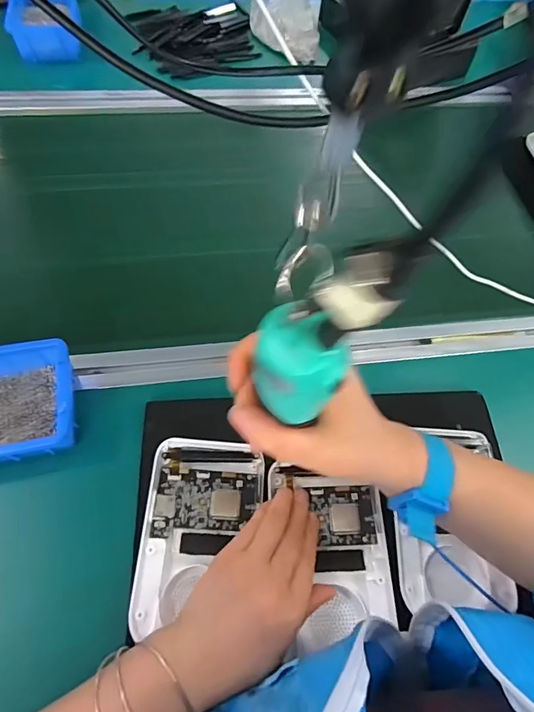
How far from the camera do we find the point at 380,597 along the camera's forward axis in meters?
0.350

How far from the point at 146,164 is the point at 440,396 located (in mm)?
687

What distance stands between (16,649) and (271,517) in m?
0.344

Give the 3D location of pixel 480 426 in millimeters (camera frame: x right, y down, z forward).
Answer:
(218, 71, 441)

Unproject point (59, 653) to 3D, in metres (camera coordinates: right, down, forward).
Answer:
(-0.235, 0.336, 0.506)

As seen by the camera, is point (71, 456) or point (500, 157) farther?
point (500, 157)

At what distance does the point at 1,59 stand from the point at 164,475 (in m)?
0.908

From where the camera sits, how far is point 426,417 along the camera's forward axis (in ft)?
1.542

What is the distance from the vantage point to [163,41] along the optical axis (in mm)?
677

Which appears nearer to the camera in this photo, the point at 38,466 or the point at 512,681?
the point at 512,681

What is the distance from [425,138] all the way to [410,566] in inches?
21.58

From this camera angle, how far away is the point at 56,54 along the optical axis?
703mm

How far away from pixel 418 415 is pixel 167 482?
0.274 meters

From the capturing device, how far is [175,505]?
0.372 meters

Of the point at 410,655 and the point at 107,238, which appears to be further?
the point at 107,238

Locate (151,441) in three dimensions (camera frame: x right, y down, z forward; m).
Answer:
(-0.107, 0.079, 0.405)

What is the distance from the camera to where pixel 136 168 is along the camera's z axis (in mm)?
819

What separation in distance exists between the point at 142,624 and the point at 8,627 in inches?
9.16

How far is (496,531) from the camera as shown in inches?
11.75

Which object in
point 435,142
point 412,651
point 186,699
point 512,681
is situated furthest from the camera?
point 435,142

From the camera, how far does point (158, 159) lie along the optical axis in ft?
2.689

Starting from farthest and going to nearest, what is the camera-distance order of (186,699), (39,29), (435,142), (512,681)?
(39,29)
(435,142)
(186,699)
(512,681)

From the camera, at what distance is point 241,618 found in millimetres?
293
